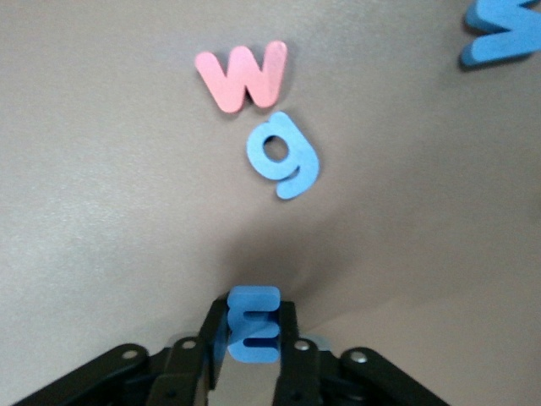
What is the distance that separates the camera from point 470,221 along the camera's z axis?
0.481ft

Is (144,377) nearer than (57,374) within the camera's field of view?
Yes

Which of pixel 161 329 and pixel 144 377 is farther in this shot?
pixel 161 329

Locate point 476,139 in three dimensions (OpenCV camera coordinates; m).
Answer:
(0.087, -0.029, 0.139)

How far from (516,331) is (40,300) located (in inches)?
9.09

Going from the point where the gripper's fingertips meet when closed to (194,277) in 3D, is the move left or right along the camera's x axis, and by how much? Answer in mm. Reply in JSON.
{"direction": "left", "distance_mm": 26}

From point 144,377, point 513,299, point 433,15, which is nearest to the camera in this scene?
point 144,377

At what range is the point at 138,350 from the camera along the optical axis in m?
0.112

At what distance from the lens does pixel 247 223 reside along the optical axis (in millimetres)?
147

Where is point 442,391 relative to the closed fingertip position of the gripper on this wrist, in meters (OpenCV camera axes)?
(0.097, 0.032, 0.002)

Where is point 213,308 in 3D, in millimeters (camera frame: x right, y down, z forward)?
(-28, 47, 151)

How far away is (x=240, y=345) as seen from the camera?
15.0 cm

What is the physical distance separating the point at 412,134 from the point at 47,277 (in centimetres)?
17.9

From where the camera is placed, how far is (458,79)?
13.4cm

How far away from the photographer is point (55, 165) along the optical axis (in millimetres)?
142

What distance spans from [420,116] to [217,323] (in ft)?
0.399

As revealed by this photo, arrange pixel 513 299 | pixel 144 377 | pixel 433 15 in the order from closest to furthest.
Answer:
pixel 144 377, pixel 433 15, pixel 513 299

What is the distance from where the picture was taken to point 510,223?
14.7cm

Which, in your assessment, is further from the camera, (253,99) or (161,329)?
(161,329)

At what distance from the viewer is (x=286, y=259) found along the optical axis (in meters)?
0.151

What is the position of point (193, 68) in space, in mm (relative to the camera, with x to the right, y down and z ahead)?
(-32, -56, 134)

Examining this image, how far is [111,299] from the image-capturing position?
0.511 feet

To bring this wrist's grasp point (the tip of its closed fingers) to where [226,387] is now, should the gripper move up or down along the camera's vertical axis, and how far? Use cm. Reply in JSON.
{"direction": "down", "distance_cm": 3.0}

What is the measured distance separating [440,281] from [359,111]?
0.287 feet

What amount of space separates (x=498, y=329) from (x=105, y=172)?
0.198 metres

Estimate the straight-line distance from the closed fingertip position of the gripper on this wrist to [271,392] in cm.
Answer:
3.4

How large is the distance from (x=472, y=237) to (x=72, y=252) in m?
0.184
